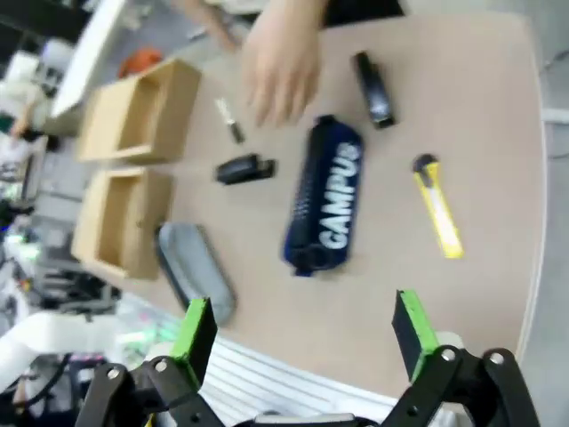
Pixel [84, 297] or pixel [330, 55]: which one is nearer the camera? pixel [330, 55]
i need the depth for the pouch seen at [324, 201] 429 millimeters
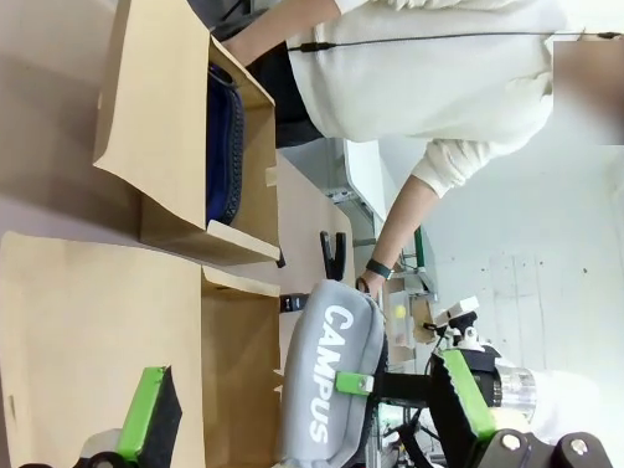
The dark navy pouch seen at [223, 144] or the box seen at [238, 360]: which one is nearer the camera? the dark navy pouch
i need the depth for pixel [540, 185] 3483 millimeters
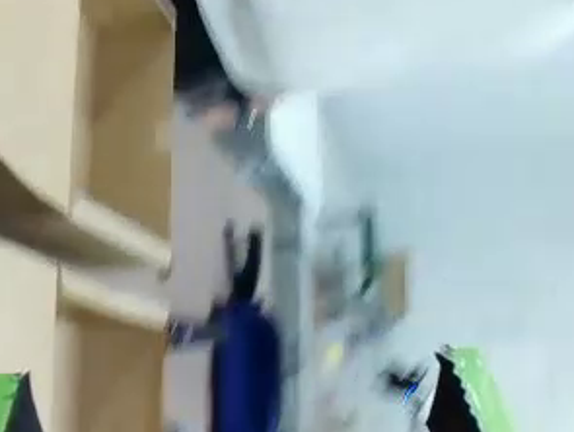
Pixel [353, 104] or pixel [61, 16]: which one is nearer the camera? pixel [61, 16]
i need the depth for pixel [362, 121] 3691 millimeters
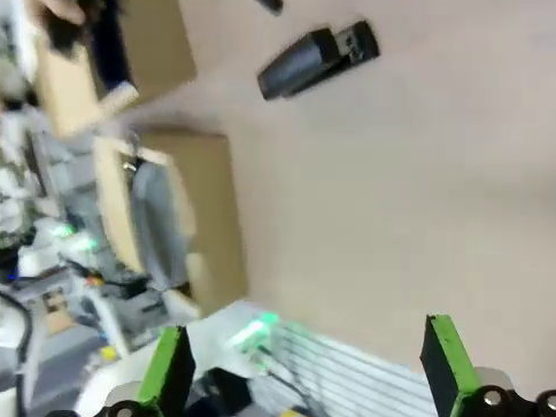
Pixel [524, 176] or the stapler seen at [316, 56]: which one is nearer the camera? pixel [524, 176]
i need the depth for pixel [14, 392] 722 millimeters
